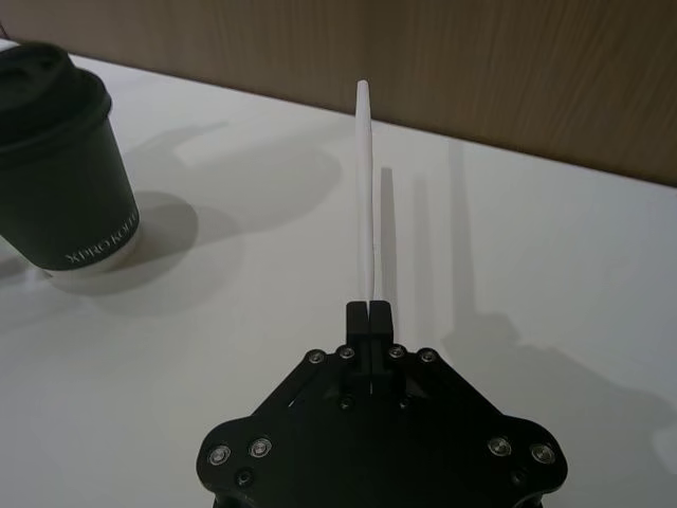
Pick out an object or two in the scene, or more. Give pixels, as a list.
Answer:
- straw (365, 189)

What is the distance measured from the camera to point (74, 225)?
217 millimetres

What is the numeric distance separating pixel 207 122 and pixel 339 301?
0.221 m

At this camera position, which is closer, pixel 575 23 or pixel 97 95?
pixel 97 95

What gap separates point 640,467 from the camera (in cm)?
18.5

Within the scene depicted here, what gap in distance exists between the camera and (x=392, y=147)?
0.338m

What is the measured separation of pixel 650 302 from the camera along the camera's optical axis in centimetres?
25.1

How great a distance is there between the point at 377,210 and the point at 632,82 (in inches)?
7.15

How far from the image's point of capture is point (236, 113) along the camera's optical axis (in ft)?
1.227

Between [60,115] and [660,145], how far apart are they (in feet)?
1.174

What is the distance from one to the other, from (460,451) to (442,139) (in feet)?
0.937

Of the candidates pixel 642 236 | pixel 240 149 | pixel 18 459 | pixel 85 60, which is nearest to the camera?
pixel 18 459

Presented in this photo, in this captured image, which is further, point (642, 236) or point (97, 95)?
point (642, 236)

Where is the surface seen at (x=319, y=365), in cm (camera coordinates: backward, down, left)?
(-14.7, 4.0, 0.7)

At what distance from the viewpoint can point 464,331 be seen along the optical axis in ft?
0.766

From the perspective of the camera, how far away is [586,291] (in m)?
0.256

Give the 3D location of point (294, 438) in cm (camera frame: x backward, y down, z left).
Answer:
(-11.0, 4.9, 1.2)

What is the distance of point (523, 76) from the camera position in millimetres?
289
